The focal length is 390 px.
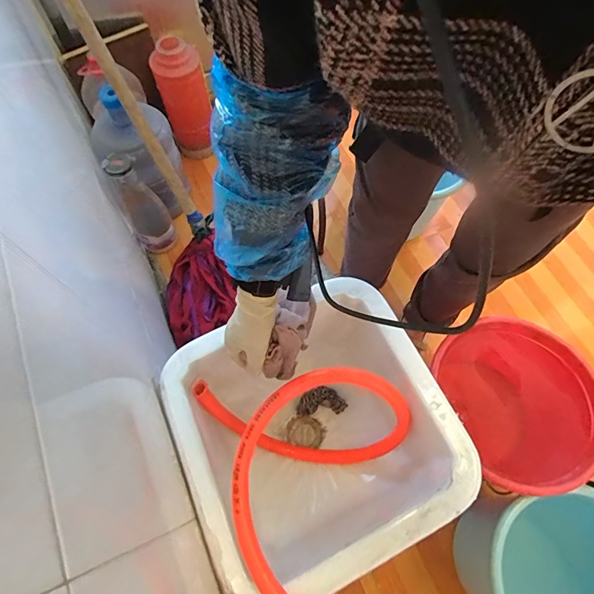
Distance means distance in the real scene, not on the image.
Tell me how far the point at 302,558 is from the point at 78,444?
37.5cm

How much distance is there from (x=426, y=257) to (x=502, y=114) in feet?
3.60

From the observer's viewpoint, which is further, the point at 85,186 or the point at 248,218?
the point at 85,186

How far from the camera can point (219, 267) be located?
40.43 inches

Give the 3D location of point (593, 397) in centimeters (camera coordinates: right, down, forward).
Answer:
(52.0, 17.7, 68.2)

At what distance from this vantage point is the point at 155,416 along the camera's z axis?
0.59m

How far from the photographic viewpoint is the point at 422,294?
840 mm

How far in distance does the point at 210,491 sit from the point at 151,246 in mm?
713

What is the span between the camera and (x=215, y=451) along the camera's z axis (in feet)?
2.36

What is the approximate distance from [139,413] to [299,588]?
319mm

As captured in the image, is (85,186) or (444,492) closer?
(444,492)

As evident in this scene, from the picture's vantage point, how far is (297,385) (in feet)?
1.78

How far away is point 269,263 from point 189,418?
0.28 metres

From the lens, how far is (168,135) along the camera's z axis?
0.97 m

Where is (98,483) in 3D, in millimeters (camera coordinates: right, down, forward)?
(-275, 257, 538)

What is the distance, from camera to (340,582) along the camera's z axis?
47.5 cm

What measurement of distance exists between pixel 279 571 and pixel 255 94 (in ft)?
2.08

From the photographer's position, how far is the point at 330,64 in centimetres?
20.1

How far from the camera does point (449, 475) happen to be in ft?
1.73

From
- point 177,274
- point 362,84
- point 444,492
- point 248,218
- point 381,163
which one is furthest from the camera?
point 177,274

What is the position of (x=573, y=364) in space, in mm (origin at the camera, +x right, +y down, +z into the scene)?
(505, 123, 711)

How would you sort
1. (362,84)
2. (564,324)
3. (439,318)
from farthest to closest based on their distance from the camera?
1. (564,324)
2. (439,318)
3. (362,84)
